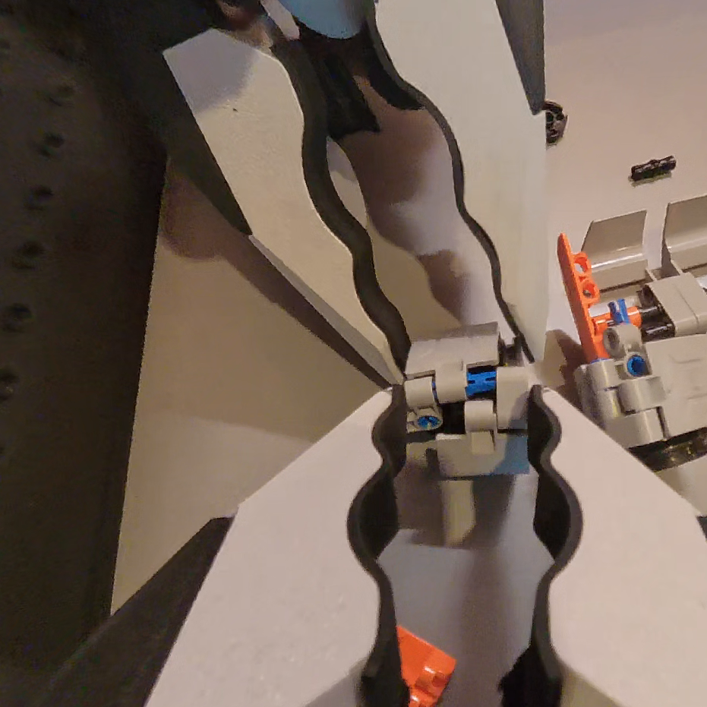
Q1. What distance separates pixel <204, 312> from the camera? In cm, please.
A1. 22.3 centimeters

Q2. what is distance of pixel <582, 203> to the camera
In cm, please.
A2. 22.5 centimeters

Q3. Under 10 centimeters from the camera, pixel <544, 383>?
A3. no

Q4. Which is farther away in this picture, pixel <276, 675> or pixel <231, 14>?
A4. pixel <231, 14>

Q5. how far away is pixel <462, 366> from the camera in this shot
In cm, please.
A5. 15.2 centimeters

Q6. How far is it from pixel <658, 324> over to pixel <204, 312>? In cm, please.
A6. 15.0 centimeters

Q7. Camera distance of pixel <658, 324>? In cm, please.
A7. 18.7 centimeters

